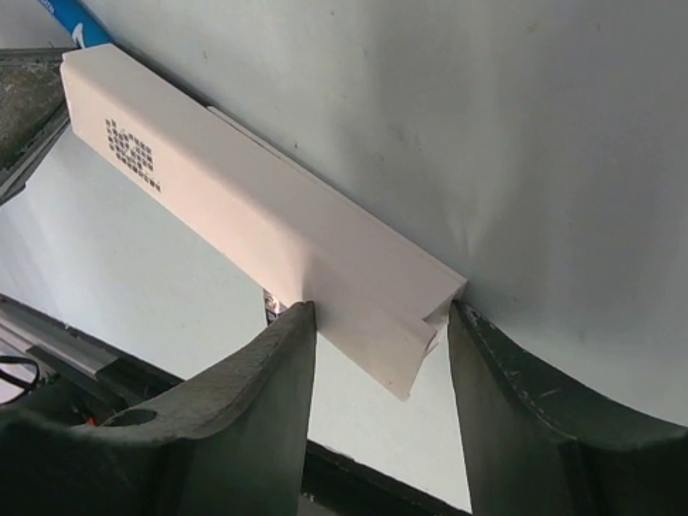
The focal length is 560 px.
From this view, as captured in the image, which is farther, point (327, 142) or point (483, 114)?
point (327, 142)

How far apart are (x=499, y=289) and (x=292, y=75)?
77 mm

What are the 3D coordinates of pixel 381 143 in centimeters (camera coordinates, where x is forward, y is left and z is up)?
(13.6, -0.9, 2.8)

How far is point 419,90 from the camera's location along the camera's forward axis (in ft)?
0.395

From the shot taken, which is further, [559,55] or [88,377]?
[88,377]

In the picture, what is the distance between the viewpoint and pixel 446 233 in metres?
0.135

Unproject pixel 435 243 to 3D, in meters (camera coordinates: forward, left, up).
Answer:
(0.139, -0.023, 0.004)

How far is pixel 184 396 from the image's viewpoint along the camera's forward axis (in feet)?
0.289

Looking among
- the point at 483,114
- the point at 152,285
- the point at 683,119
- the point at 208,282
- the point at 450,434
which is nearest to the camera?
the point at 683,119

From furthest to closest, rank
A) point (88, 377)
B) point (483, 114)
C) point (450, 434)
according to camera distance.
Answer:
point (88, 377) → point (450, 434) → point (483, 114)

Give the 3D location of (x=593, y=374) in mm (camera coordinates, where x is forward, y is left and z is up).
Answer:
(124, -58, -27)

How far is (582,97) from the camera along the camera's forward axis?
0.317 feet

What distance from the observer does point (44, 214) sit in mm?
352

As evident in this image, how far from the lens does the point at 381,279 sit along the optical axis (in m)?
0.133

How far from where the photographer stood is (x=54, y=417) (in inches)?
18.16

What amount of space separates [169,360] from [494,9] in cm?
27.7

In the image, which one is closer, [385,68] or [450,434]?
[385,68]

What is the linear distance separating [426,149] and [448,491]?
125 millimetres

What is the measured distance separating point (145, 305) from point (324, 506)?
14.1 cm

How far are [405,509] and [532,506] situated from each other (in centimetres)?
18.4

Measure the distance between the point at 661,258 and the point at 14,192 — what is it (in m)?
0.240

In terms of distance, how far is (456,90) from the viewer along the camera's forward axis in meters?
0.114

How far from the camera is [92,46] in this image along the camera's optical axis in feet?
0.650
